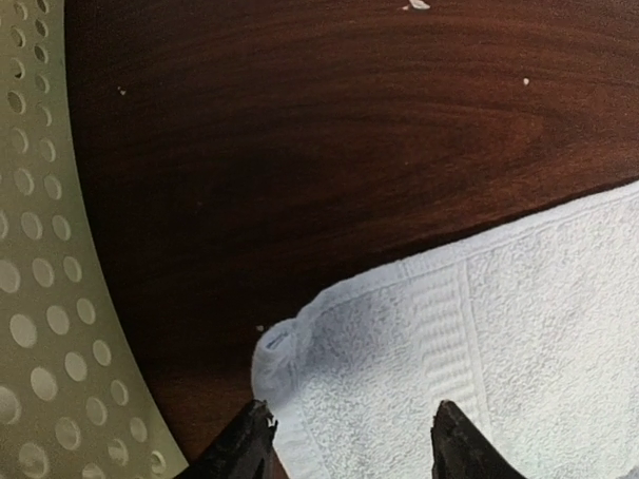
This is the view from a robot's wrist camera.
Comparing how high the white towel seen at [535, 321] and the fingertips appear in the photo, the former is higher.
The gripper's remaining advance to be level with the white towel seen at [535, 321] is 3.8cm.
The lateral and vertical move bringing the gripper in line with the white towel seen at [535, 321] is 7.4cm to the right and 0.4cm up.
